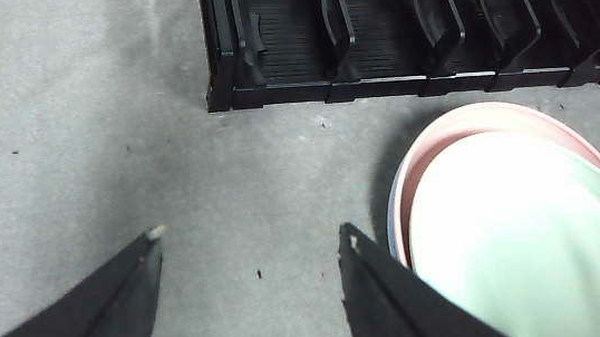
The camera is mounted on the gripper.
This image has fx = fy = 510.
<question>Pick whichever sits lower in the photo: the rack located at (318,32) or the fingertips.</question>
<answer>the fingertips</answer>
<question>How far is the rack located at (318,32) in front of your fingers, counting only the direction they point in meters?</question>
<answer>0.306 meters</answer>
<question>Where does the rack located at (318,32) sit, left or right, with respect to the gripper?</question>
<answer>right</answer>
